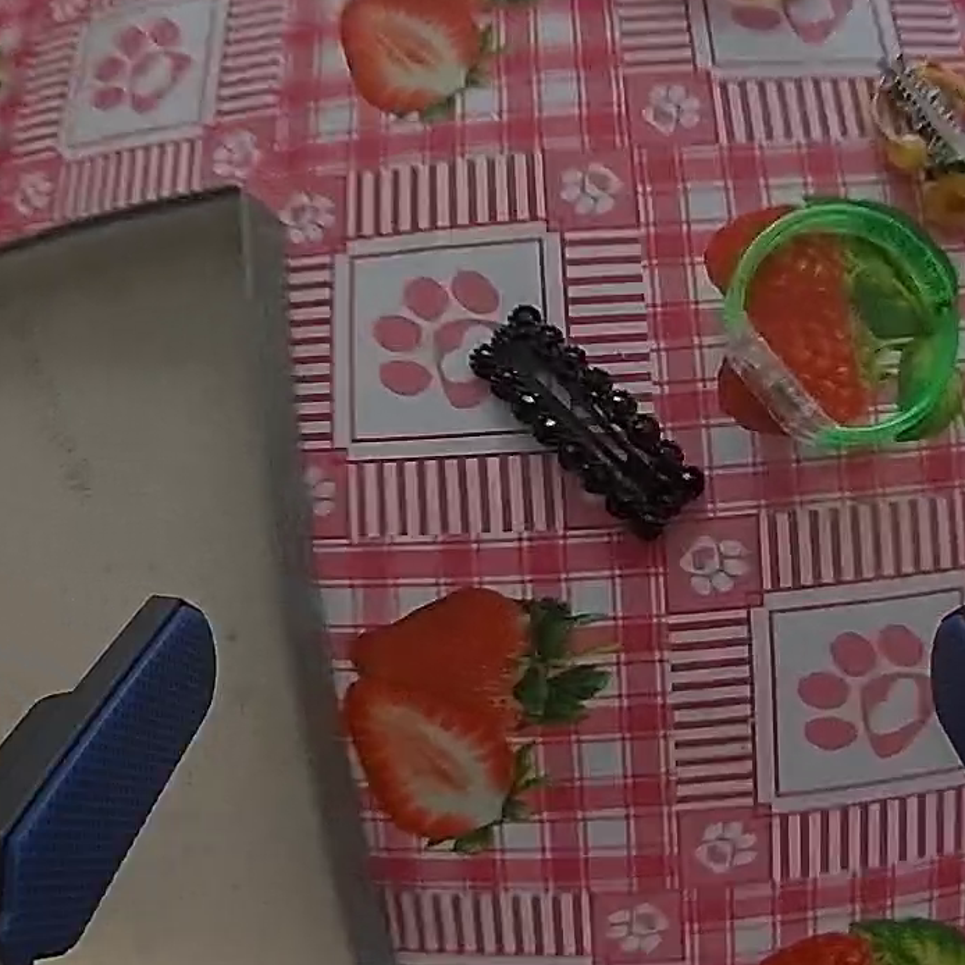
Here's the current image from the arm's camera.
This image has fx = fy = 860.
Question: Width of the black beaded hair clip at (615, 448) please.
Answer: about 0.027 meters

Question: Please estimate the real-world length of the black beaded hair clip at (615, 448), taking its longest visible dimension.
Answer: about 0.078 meters

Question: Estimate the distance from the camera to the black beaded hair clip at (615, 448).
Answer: about 0.254 meters

